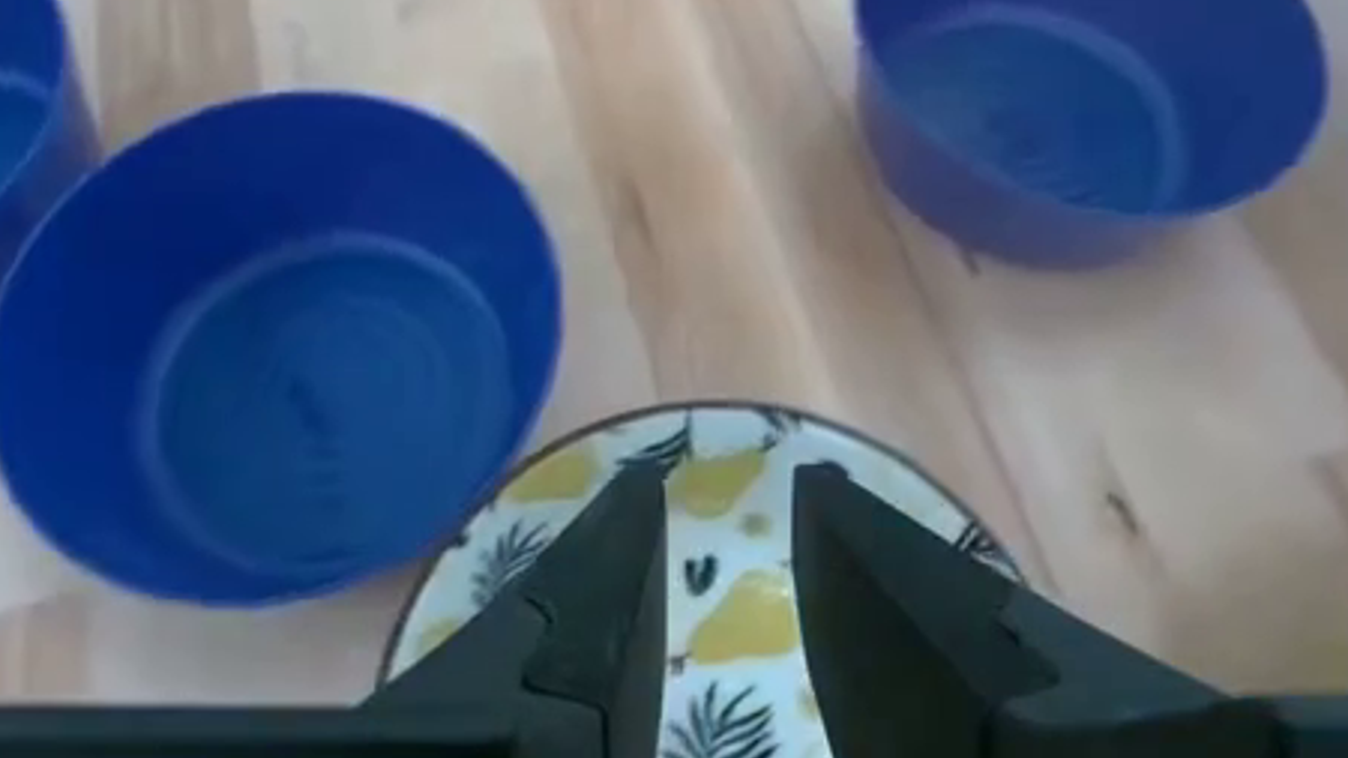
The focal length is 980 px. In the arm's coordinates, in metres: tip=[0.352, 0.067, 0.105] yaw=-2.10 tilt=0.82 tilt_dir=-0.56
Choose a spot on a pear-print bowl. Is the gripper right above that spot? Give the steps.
Pear-print bowl: at (735, 444)
Where the gripper would land: (671, 644)
Error right in the image ~ 0.009 m
Error up in the image ~ 0.030 m
Image right, in the arm's axes = (cos(yaw), sin(yaw)) = (cos(-2.10), sin(-2.10)) = (-0.505, -0.863)
Image up, in the arm's axes = (-sin(yaw), cos(yaw)) = (0.863, -0.505)
Move = error right * image right + error up * image up = 0.009 * (-0.505, -0.863) + 0.030 * (0.863, -0.505) = (0.021, -0.023) m
New position = tip + move = (0.352, 0.067) + (0.021, -0.023) = (0.373, 0.044) m
Length of the move = sqrt(0.021**2 + (-0.023)**2) = 0.031 m
Lined up (within 0.02 m)? 0.031 >= 0.02, so no
